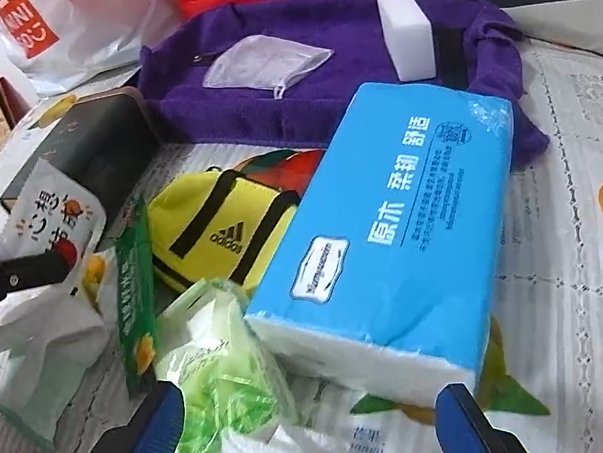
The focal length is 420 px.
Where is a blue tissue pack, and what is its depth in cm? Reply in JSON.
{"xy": [375, 290], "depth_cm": 14.6}
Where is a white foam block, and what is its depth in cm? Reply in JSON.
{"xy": [409, 39], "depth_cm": 27.3}
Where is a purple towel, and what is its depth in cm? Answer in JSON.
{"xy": [196, 114], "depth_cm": 29.3}
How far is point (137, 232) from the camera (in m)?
0.233
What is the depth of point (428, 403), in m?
0.167
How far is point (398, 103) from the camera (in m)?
0.200
